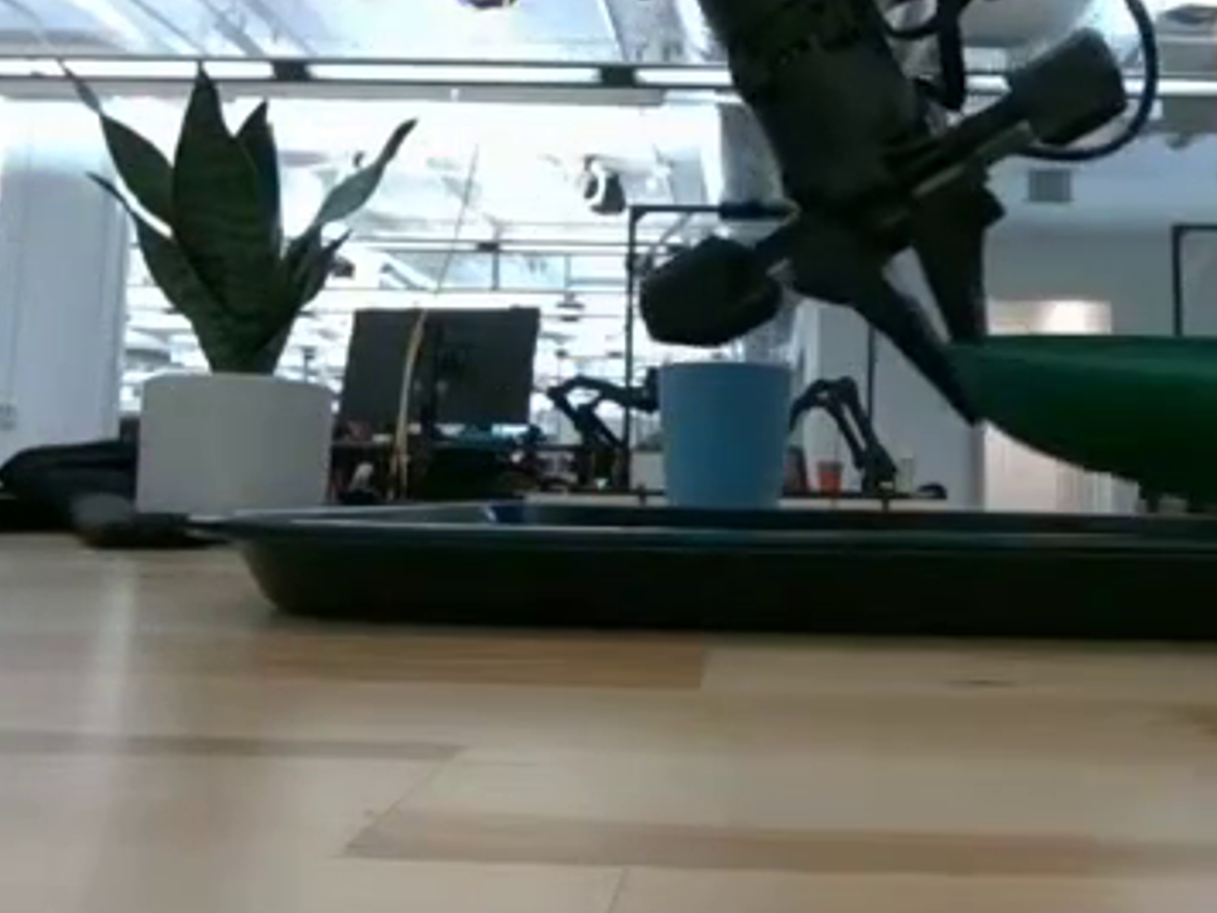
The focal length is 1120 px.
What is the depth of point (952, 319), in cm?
37.7
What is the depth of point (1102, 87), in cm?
34.7
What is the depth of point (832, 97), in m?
0.38
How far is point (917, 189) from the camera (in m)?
0.39
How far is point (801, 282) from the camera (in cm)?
38.4
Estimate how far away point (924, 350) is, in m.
0.38
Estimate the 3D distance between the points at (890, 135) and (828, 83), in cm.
2.9
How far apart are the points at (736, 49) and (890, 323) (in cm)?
11.4
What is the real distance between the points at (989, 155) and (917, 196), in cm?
2.8
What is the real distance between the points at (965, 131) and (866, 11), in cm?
5.7
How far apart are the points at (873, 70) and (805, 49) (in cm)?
2.5
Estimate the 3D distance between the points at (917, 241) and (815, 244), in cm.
3.8
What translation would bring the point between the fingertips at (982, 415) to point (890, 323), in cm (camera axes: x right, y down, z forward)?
-3.3, -3.2, -0.9
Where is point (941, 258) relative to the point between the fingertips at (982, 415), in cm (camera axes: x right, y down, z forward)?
-1.8, -5.3, -1.9
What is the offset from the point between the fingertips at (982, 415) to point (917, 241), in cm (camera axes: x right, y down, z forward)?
-2.5, -5.9, -1.9
